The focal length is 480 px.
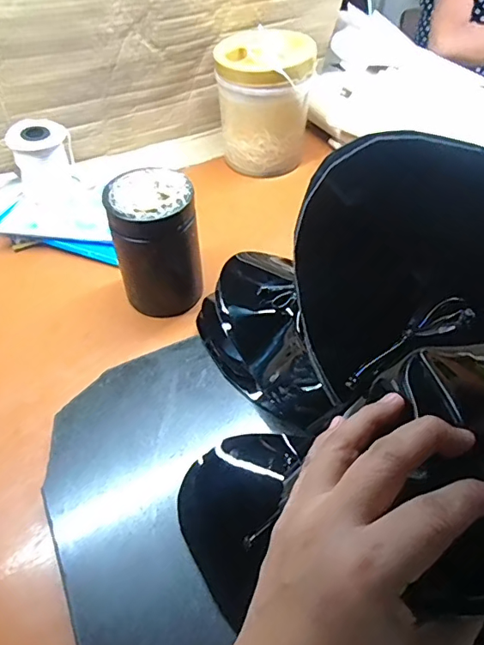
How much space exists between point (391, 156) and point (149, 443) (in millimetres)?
318

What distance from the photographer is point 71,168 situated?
73.1 centimetres

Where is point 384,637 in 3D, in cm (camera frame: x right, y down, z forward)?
(5.3, 11.8, 18.0)

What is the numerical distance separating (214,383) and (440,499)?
0.312 meters

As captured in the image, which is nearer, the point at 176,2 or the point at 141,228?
the point at 141,228

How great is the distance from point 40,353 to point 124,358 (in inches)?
3.70

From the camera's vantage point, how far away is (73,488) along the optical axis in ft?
1.371

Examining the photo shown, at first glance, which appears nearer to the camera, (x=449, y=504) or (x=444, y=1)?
(x=449, y=504)

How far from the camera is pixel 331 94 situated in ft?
2.704

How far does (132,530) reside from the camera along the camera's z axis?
0.393 meters

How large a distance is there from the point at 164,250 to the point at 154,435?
193mm

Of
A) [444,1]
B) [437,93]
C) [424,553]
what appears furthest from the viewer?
[444,1]

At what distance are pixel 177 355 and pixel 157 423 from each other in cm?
8.2

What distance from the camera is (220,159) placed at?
0.785 m

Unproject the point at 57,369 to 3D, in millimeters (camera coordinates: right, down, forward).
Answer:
(-205, 52, 538)

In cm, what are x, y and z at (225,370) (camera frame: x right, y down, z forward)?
(-1.7, 5.0, 49.6)

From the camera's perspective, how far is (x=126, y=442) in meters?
0.447

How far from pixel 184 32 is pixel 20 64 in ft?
0.747

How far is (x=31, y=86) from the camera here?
25.06 inches

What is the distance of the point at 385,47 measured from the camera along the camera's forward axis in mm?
760

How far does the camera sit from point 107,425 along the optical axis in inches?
17.99

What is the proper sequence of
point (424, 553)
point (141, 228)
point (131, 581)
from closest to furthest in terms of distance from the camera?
point (424, 553), point (131, 581), point (141, 228)

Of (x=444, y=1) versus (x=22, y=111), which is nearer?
(x=22, y=111)
